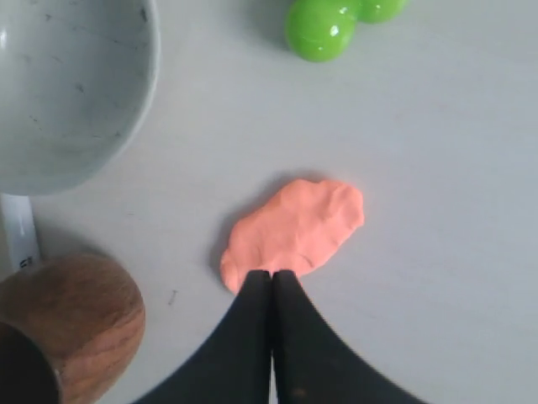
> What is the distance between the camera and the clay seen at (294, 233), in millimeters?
around 210 millimeters
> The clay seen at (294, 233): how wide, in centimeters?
around 4.3 centimeters
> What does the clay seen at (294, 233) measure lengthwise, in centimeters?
around 8.6 centimeters
